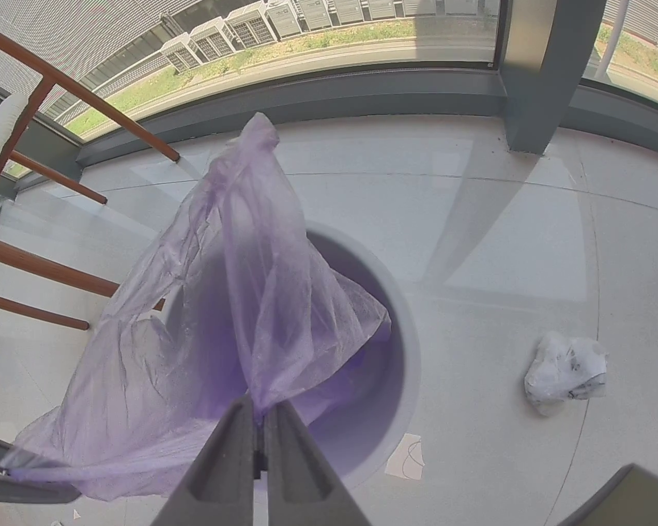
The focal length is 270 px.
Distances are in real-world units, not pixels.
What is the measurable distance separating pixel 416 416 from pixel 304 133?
21.62 inches

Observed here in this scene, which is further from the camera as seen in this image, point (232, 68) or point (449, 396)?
point (232, 68)

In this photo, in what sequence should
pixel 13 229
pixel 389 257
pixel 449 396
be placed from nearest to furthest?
pixel 449 396 → pixel 389 257 → pixel 13 229

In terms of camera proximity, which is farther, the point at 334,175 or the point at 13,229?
the point at 13,229

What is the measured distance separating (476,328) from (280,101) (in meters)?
0.549

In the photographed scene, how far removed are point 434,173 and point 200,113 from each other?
0.564 m

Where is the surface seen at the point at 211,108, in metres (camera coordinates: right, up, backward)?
(-0.275, 0.390, -0.570)

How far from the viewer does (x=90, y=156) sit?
73.9 cm

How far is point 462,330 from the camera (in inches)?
14.87

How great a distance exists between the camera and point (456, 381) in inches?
14.23

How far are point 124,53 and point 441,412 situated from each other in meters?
0.952

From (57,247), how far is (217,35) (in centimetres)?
103.4

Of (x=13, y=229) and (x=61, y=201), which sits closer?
(x=61, y=201)

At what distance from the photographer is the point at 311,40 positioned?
43.1 cm

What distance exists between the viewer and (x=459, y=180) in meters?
0.435

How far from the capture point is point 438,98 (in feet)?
1.445

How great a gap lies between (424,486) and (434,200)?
0.435 metres

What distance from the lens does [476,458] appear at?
323mm

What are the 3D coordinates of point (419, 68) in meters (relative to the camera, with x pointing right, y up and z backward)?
(0.192, 0.363, -0.452)

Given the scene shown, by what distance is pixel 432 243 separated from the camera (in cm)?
42.1

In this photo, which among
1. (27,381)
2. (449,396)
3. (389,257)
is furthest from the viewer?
(27,381)

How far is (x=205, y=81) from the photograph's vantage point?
53.2cm

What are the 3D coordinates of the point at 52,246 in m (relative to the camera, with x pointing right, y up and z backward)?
(-1.154, 0.073, -0.757)
